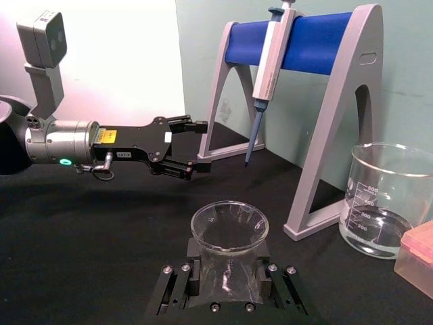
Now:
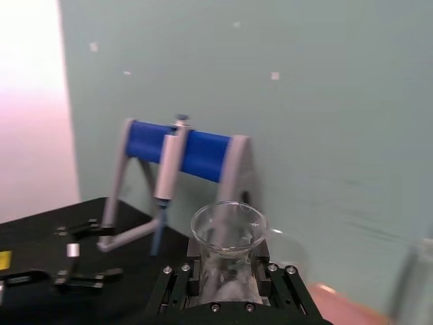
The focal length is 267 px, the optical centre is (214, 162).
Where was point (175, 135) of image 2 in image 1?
[279, 21]
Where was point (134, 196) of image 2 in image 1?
[234, 119]
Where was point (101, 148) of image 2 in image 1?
[205, 72]
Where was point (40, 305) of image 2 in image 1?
[145, 192]
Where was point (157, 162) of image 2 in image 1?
[257, 63]
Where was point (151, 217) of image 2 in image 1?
[248, 139]
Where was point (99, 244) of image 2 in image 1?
[196, 154]
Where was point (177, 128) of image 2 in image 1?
[282, 12]
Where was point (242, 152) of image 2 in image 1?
[368, 26]
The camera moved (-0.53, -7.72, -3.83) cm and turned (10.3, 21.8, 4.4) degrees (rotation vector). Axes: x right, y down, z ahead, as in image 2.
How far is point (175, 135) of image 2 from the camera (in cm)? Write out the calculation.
Match in image 1: (279, 21)
Lens distortion: small
With the camera's turn undone = (279, 21) rotated by (-10.3, -21.8, -4.4) degrees = (166, 79)
Shift in y = 79 - 135 = -56 px
Pixels from centre = 79 - 162 = -83 px
Depth = (focal length × move down - pixels from centre × move ahead) / shift = (267 × (-7.72) - (-83) × (-3.83)) / (-56) = (-2061.24 - 317.89) / (-56) = -2379.13 / (-56) = 42.5 cm
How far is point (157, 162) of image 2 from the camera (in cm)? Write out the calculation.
Match in image 1: (257, 63)
Lens distortion: small
With the camera's turn undone = (257, 63) rotated by (-10.3, -21.8, -4.4) degrees = (149, 115)
Shift in y = 115 - 162 = -47 px
Pixels from centre = 115 - 162 = -47 px
Depth = (focal length × move down - pixels from centre × move ahead) / shift = (267 × (-7.72) - (-47) × (-3.83)) / (-47) = (-2061.24 - 180.01) / (-47) = -2241.25 / (-47) = 47.7 cm
